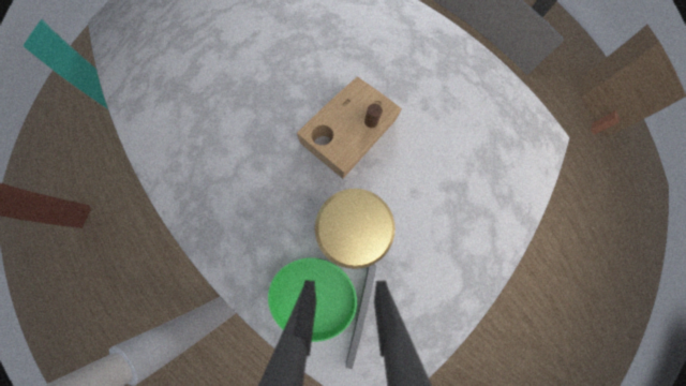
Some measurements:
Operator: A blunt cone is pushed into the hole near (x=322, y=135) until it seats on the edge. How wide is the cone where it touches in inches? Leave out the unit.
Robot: 1
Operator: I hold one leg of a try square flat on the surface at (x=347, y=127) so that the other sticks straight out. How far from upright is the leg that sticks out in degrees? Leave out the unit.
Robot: 0
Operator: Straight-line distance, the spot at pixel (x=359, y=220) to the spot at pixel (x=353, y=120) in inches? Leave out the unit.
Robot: 6
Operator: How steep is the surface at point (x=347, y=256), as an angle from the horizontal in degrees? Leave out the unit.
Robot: 0
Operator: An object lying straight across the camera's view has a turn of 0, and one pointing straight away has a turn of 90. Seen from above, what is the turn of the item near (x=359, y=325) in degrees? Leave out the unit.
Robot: 79
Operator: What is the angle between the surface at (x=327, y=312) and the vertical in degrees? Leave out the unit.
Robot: 90
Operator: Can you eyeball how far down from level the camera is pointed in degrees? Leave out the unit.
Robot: 79
